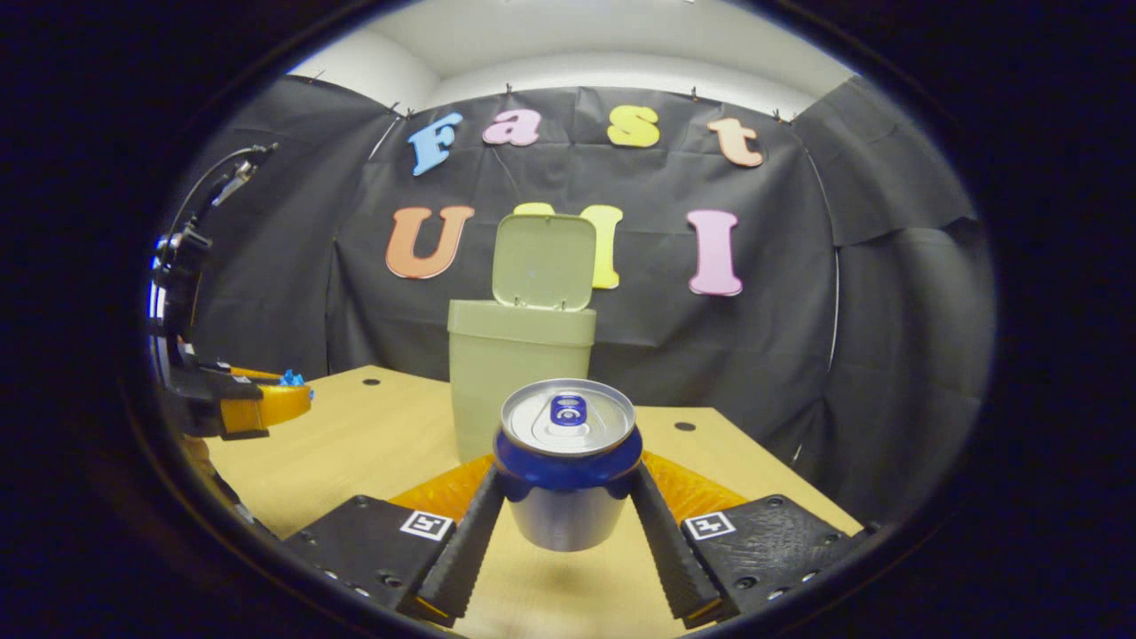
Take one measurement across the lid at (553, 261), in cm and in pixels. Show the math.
Actual size ≈ 19.6 cm
Edges: (493, 256), (593, 265)
Size in the image = sqrt((593 - 493)^2 + (265 - 256)^2) = 100 px
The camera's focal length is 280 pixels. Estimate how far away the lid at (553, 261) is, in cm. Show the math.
Depth = focal length * actual size / size in the image = 280 * 19.6 / 100 = 54.9 cm
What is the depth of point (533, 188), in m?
0.865
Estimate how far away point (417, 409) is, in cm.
58.5
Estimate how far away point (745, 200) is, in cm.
69.5
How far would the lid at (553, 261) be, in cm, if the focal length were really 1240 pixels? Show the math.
Depth = focal length * actual size / size in the image = 1240 * 19.6 / 100 = 243.0 cm
